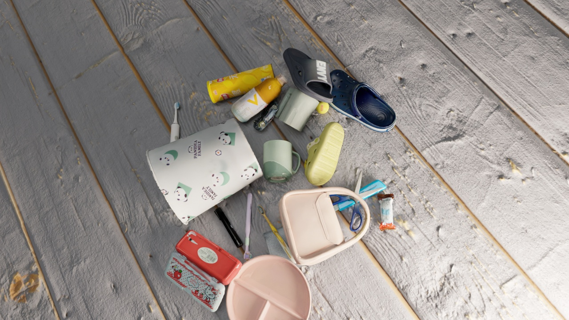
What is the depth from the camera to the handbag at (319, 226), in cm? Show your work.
Opposite edges: (280, 218), (370, 218)
Actual size across the line of sight: about 23.7 cm
Size in pixels = 370 - 280 = 90 px
Focal length: about 410 px
Depth = focal length * actual size / size in pixels = 410 * 23.7 / 90 = 108.0 cm
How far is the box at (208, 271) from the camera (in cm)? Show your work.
Opposite edges: (175, 246), (229, 283)
Actual size across the line of sight: about 17.9 cm
Size in pixels = sqrt((229 - 175)^2 + (283 - 246)^2) = 65 px
Depth = focal length * actual size / size in pixels = 410 * 17.9 / 65 = 112.9 cm
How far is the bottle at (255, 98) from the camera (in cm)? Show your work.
Opposite edges: (235, 117), (285, 77)
Actual size across the line of sight: about 19.2 cm
Size in pixels = sqrt((285 - 235)^2 + (117 - 77)^2) = 64 px
Depth = focal length * actual size / size in pixels = 410 * 19.2 / 64 = 123.0 cm
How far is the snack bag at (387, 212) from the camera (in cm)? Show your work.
Opposite edges: (385, 194), (387, 229)
Actual size across the line of sight: about 9.7 cm
Size in pixels = sqrt((387 - 385)^2 + (229 - 194)^2) = 35 px
Depth = focal length * actual size / size in pixels = 410 * 9.7 / 35 = 113.6 cm
